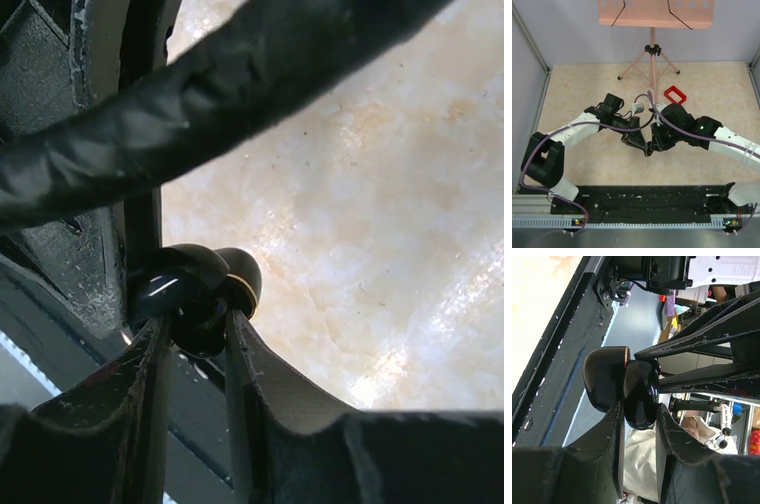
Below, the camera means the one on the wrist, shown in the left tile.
Relative to the camera, the case seen at x=241, y=278 sits at a depth of 5.9 inches.
The distance from the camera to the spot at pixel x=457, y=153 is 10.7 inches.
The front-to-back separation from the spot at pixel x=458, y=371 back to the spot at pixel x=184, y=449 is 2.7 inches.
The range from the camera to the spot at pixel x=473, y=213 is 10.9 inches.
Of the spot at pixel x=436, y=239 and the spot at pixel x=248, y=384, the one farther from the camera is the spot at pixel x=436, y=239.
